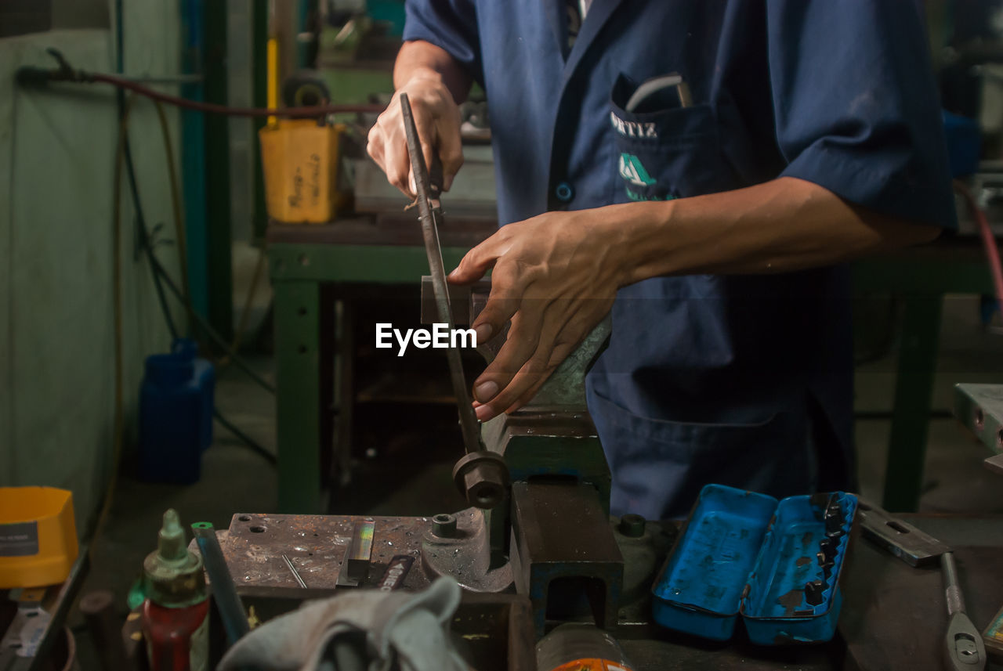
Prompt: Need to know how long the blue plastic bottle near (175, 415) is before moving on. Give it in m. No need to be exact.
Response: 0.3 m

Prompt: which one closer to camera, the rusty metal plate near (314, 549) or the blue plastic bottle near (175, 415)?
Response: the rusty metal plate

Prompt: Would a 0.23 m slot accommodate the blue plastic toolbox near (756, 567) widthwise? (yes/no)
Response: yes

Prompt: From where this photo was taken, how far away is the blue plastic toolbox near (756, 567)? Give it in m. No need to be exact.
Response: 1.1 m

